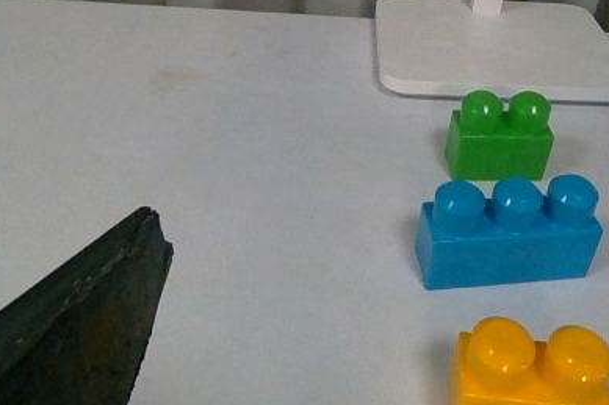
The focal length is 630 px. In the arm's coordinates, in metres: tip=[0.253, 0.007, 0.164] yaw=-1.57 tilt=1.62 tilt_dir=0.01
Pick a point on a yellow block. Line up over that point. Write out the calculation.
Yellow block: at (526, 394)
Spot straight below the gripper: below the image
Offset right in the image ≈ 0.065 m
Offset up in the image ≈ 0.095 m
Image right, in the arm's axes = (cos(yaw), sin(yaw)) = (cos(-1.57), sin(-1.57)) = (0.001, -1.000)
Image up, in the arm's axes = (-sin(yaw), cos(yaw)) = (1.000, 0.001)
Move = offset right · image right + offset up · image up = 0.065 · (0.001, -1.000) + 0.095 · (1.000, 0.001) = (0.095, -0.065) m
New position = tip + move = (0.253, 0.007) + (0.095, -0.065) = (0.348, -0.058) m
Length of the move = √(0.095² + (-0.065)²) = 0.115 m
Already lined up (within 0.02 m)? 0.115 ≥ 0.02, so no
